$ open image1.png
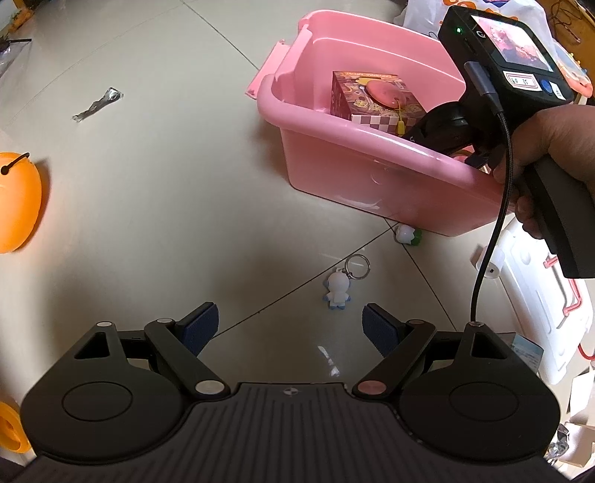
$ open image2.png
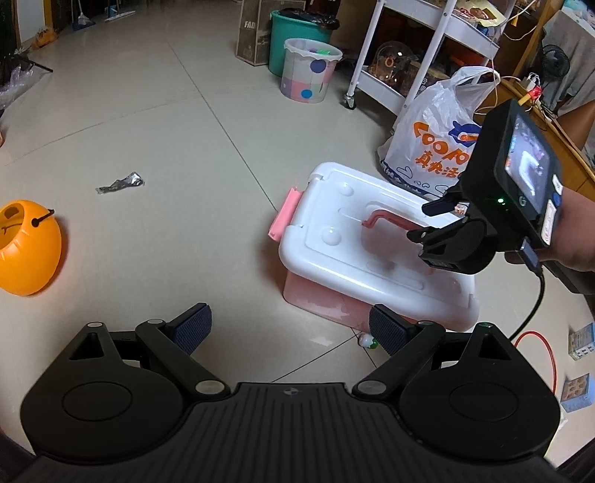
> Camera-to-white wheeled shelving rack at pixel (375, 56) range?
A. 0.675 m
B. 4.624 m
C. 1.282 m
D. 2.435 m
A. 0.675 m
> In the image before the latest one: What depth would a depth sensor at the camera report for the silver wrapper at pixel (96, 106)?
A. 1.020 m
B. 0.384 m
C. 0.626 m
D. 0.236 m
B. 0.384 m
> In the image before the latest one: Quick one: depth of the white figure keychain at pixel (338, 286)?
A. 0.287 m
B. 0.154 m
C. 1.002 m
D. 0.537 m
A. 0.287 m
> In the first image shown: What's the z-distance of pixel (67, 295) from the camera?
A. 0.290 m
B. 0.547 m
A. 0.290 m
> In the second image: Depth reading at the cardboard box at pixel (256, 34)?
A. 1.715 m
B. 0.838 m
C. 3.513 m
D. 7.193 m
B. 0.838 m
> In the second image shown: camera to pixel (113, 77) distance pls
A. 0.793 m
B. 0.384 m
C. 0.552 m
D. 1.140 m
A. 0.793 m
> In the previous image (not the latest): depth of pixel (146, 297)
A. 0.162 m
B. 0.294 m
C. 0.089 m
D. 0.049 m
B. 0.294 m
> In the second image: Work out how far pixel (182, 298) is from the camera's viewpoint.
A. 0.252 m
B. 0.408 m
B. 0.408 m
